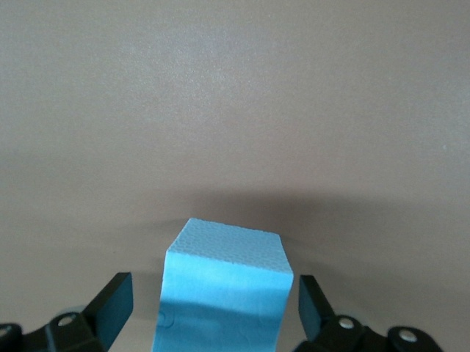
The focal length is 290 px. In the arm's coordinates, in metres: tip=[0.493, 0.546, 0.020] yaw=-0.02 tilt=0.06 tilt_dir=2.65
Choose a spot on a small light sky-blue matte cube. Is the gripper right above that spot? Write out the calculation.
Small light sky-blue matte cube: pixel (224, 290)
Going straight down, the gripper lands at: (218, 280)
Offset right in the picture ≈ 0.007 m
Offset up in the picture ≈ 0.011 m, after correcting for the viewing angle (in raw pixels, the point is below the landing spot)
Picture right, in the arm's axes = (cos(yaw), sin(yaw)) = (cos(-0.02), sin(-0.02)) = (1.000, -0.020)
Picture up, in the arm's axes = (-sin(yaw), cos(yaw)) = (0.020, 1.000)
Move = offset right × picture right + offset up × picture up = 0.007 × (1.000, -0.020) + 0.011 × (0.020, 1.000) = (0.007, 0.011) m
Target = tip + move = (0.493, 0.546) + (0.007, 0.011) = (0.500, 0.557) m
Distance to move = √(0.007² + 0.011²) = 0.013 m
Lined up (within 0.02 m)? 0.013 < 0.02, so yes
